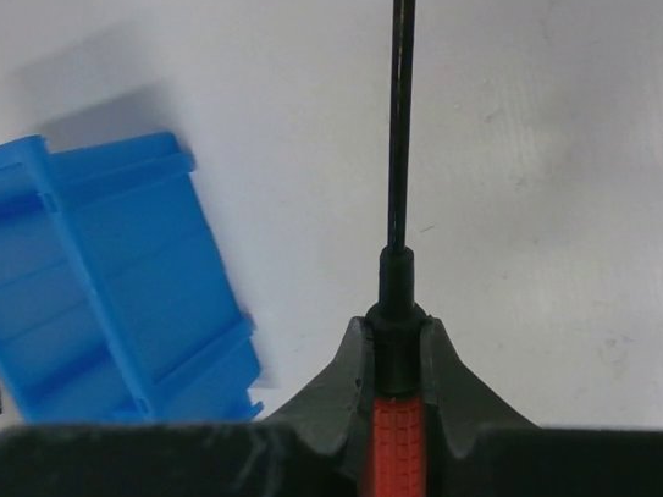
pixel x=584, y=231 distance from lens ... 28.3 cm
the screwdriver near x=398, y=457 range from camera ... 13.2 cm
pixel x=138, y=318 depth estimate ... 35.5 cm
